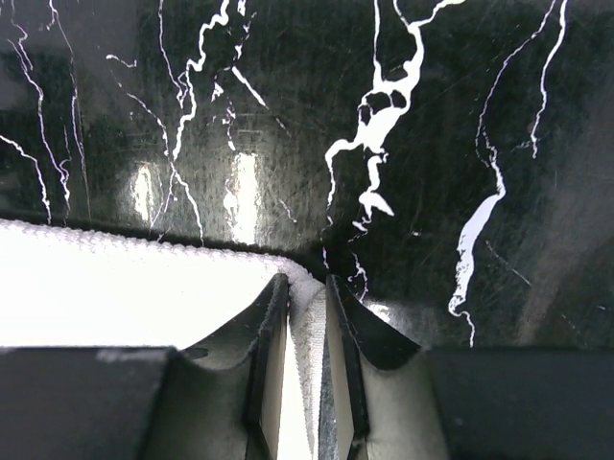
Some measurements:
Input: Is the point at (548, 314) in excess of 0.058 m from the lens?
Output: Yes.
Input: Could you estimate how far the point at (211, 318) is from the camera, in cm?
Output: 16.4 cm.
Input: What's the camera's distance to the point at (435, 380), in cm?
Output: 3.2 cm.
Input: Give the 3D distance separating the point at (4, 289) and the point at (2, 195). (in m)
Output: 0.046 m.
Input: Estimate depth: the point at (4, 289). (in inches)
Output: 7.1 in.
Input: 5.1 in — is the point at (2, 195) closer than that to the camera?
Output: No.
